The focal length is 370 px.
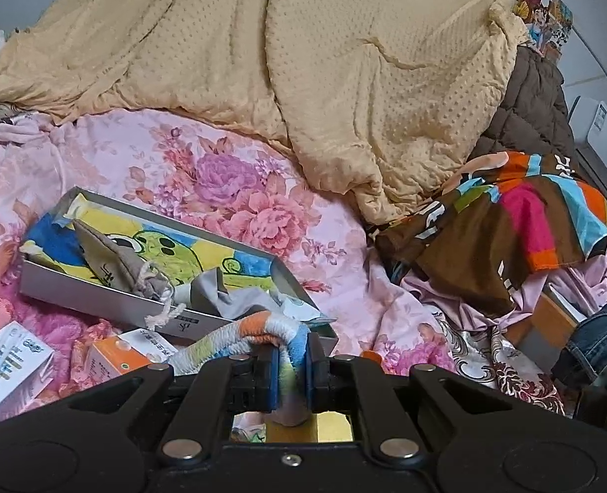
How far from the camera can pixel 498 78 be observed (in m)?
0.705

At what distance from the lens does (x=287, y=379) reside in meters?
0.120

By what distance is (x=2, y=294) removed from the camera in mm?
250

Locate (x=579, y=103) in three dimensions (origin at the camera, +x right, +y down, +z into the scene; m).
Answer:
(1.271, -0.660, 1.253)

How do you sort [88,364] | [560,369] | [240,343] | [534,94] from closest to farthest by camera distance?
1. [240,343]
2. [88,364]
3. [560,369]
4. [534,94]

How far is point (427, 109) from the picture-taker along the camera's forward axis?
78.4cm

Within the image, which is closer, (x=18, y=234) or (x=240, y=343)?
(x=240, y=343)

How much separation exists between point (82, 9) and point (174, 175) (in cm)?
59.5

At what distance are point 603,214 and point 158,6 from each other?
1.105 meters

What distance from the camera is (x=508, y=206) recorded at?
592 mm

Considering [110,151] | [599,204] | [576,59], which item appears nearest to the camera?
[110,151]

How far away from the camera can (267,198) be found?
2.199 ft

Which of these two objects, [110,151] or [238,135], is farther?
[238,135]

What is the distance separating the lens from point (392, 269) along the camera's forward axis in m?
0.702

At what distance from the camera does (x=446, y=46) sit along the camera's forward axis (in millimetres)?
837

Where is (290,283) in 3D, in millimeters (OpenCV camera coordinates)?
(-19, 55, 552)

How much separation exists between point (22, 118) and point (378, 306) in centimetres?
69.3

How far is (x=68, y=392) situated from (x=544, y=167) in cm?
88.8

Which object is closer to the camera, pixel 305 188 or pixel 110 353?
pixel 110 353

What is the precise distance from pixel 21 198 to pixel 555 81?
3.781ft

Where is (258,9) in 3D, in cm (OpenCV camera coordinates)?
(-10.8, -59.3, 78.4)

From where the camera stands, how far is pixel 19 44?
484mm

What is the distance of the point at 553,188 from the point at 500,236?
6.79 inches
